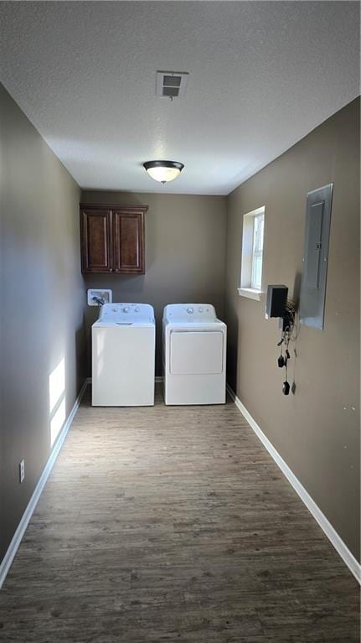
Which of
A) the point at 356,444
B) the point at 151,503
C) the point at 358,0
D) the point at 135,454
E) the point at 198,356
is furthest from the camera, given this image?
the point at 198,356

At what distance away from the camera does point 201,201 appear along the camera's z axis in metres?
4.68

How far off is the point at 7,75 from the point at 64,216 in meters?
1.70

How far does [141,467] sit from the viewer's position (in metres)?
2.82

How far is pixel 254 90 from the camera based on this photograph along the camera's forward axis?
1840mm

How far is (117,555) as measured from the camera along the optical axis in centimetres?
195

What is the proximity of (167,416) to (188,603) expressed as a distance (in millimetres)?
2139

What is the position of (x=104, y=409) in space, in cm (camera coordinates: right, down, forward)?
(-77, 89, 397)

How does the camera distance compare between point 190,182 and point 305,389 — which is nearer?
point 305,389

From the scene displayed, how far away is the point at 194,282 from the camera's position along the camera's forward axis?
189 inches

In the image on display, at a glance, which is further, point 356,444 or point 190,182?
point 190,182

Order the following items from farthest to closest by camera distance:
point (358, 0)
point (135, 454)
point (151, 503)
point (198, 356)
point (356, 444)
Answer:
point (198, 356) → point (135, 454) → point (151, 503) → point (356, 444) → point (358, 0)

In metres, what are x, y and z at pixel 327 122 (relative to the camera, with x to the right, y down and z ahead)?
(0.82, -1.10, 2.17)

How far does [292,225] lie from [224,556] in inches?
80.5

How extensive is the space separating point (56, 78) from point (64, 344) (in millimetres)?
2129

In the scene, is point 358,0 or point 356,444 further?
point 356,444

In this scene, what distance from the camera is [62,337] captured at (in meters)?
3.26

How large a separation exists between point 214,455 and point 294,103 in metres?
2.39

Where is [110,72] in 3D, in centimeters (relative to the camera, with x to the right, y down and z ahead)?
(-30, -107, 168)

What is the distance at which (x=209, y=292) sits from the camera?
15.9ft

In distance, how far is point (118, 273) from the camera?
4520 mm

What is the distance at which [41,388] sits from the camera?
254 cm

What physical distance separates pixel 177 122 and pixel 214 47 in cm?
80
